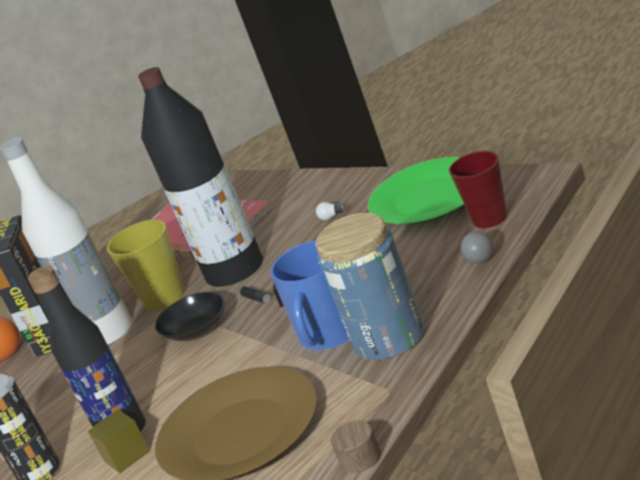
Operator: the depth at the block located at 119,441?
Robot: approximately 1.38 m
Operator: the depth at the battery located at 255,294?
Robot: approximately 1.61 m
Operator: the depth at the cup located at 148,263?
Robot: approximately 1.64 m
Operator: the depth at the spot at pixel 358,368?
Robot: approximately 1.41 m
